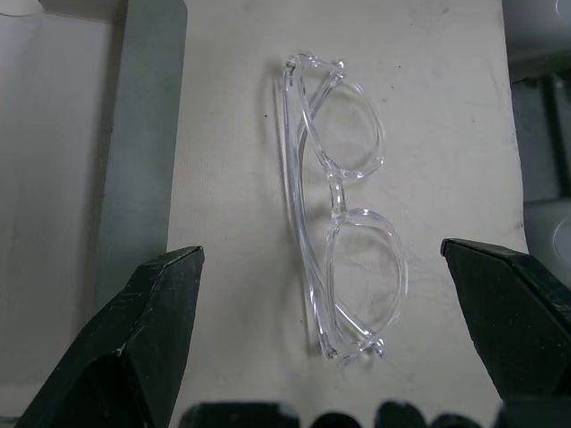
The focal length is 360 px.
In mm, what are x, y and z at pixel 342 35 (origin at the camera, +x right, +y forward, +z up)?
(26, 161, 81)

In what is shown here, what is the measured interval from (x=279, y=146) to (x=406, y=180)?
0.194 ft

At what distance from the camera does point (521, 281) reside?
7.1cm

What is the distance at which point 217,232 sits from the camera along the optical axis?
0.144 metres

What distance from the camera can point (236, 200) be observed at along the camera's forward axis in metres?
0.147

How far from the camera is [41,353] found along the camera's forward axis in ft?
0.424

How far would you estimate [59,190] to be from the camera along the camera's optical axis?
0.135m

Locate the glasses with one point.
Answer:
[335,209]

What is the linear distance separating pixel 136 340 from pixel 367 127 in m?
0.131

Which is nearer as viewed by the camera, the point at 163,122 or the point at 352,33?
the point at 163,122

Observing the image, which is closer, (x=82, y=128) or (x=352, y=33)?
(x=82, y=128)

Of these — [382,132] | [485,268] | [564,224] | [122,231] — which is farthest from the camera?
[564,224]

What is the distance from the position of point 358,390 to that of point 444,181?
100 millimetres

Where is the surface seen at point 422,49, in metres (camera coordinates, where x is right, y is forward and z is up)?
(0.064, 0.166, 0.078)

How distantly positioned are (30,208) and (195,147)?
6.6cm

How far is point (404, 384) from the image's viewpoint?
15.1 centimetres

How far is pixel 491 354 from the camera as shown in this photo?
0.081 meters

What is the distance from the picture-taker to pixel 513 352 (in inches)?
2.89
